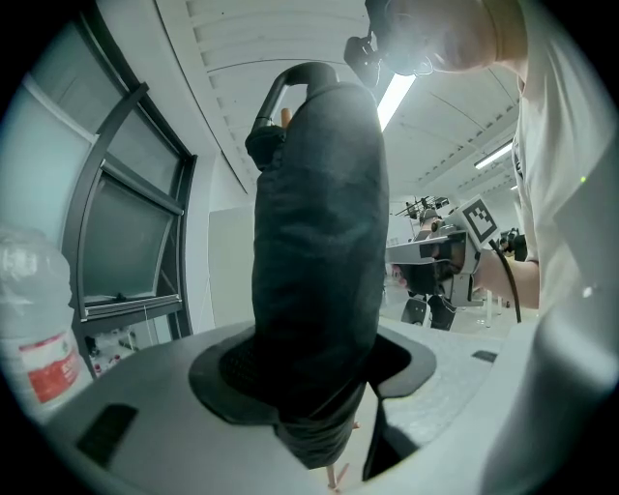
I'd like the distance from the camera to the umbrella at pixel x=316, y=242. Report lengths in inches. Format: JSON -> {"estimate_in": 2.4}
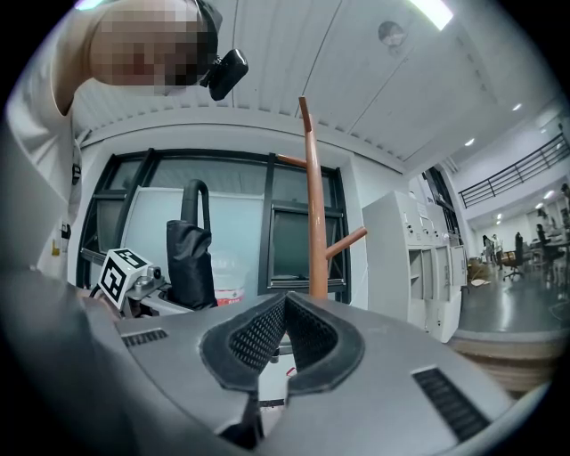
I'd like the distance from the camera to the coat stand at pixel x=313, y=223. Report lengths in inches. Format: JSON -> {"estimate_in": 10.1}
